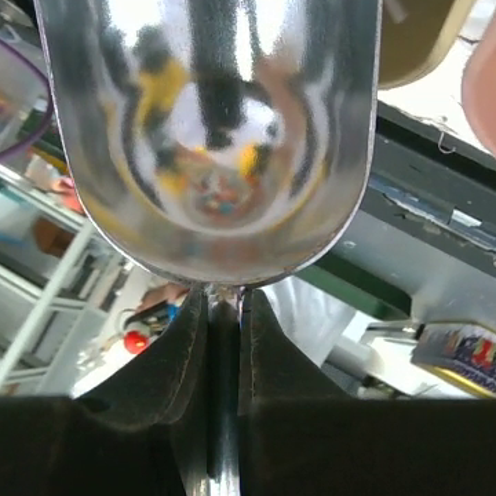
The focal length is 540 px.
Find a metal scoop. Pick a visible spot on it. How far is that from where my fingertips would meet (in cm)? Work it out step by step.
Where the fingertips would meet: at (232, 296), depth: about 14.9 cm
Metal scoop: at (210, 21), depth: about 8.7 cm
Forward = object depth - fingertip depth = 8.7 - 14.9 = -6.2 cm
Right of the fingertips: about -0.1 cm
Down from the fingertips: about -5.3 cm
Straight-line distance = sqrt(forward^2 + right^2 + down^2) = sqrt((-6.2)^2 + (-0.1)^2 + (-5.3)^2) = 8.2 cm
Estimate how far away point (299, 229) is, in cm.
10.8
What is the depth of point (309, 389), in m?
0.08
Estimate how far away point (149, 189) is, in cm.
10.3
